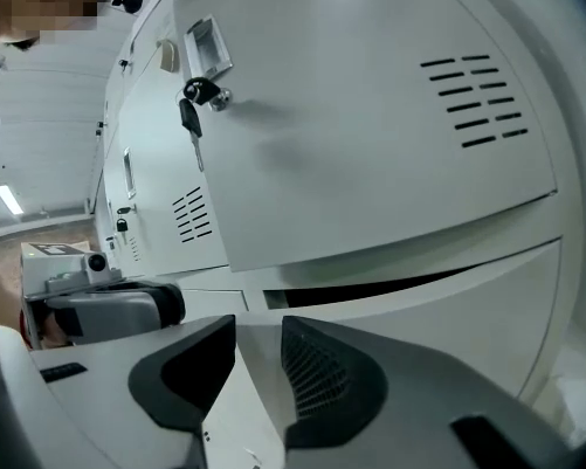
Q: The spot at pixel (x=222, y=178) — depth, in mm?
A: 121 mm
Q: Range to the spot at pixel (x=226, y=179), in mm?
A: 120 mm
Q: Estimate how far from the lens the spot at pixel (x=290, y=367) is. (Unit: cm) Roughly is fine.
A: 10 cm
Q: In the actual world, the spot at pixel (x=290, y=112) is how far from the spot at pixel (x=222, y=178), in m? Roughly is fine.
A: 0.07 m
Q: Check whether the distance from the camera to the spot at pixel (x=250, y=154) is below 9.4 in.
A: yes
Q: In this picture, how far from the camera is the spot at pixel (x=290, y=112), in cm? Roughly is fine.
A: 10 cm
